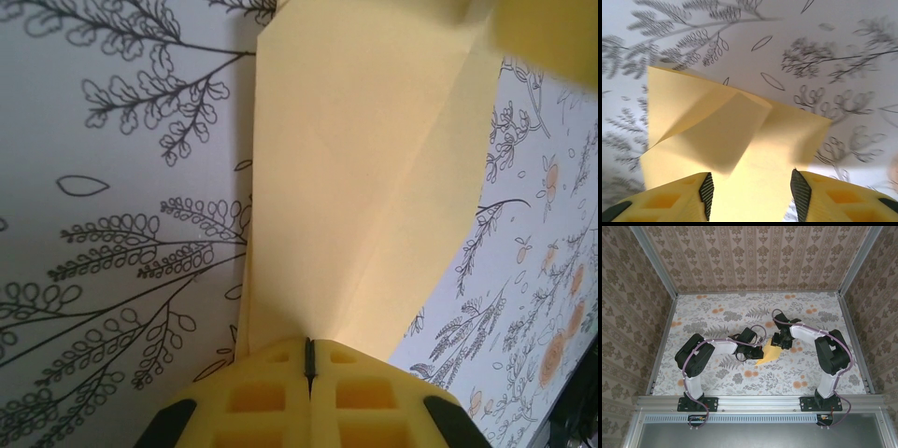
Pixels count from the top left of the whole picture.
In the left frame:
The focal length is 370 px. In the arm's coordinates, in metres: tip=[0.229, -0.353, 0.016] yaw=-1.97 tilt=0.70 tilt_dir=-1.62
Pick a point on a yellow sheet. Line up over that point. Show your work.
Yellow sheet: at (364, 187)
Where the gripper would land: (302, 353)
Offset right in the picture ≈ 0.019 m
Offset up in the picture ≈ 0.043 m
Picture right, in the arm's axes = (cos(yaw), sin(yaw)) = (cos(-1.97), sin(-1.97)) = (-0.389, -0.921)
Picture up, in the arm's axes = (-sin(yaw), cos(yaw)) = (0.921, -0.389)
Move = offset right × picture right + offset up × picture up = 0.019 × (-0.389, -0.921) + 0.043 × (0.921, -0.389) = (0.032, -0.034) m
New position = tip + move = (0.229, -0.353) + (0.032, -0.034) = (0.261, -0.387) m
Length of the move = √(0.032² + (-0.034)²) = 0.047 m
Lined up before moving (within 0.02 m)? 0.047 ≥ 0.02, so no
